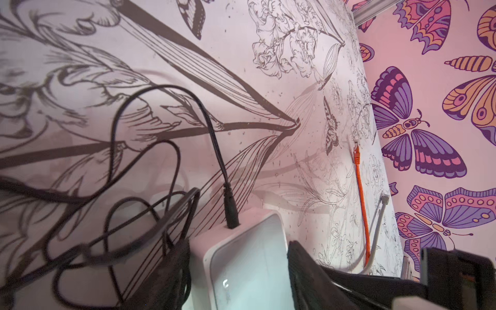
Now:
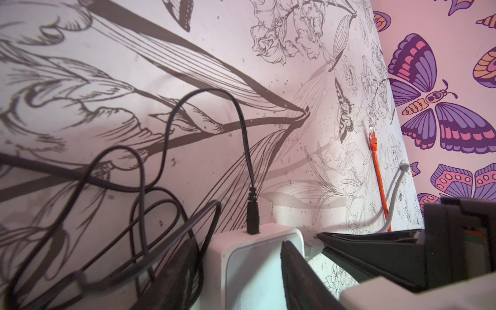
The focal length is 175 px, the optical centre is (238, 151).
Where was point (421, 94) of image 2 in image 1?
[399, 120]
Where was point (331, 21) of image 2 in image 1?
[322, 47]
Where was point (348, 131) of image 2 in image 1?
[333, 145]
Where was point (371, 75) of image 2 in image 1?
[356, 98]
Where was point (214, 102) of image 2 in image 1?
[217, 103]
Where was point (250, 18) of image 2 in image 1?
[252, 35]
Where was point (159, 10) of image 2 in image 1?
[176, 18]
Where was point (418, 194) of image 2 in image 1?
[396, 213]
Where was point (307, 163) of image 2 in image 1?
[296, 168]
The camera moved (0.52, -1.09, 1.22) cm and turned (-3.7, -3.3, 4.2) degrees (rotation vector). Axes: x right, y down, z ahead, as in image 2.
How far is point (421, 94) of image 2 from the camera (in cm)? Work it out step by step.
Match in image 1: (399, 120)
Lens distortion: small
Corrected for the turn = (399, 120) rotated by (3.7, 3.3, -4.2) degrees = (418, 93)
Parallax in x = 418 - 421 = -3 px, too small to triangulate
Depth by eye: about 47.5 cm
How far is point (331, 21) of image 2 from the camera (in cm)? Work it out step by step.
Match in image 1: (322, 47)
Lens distortion: small, but non-square pixels can throw off triangulation
Depth by eye: about 27.5 cm
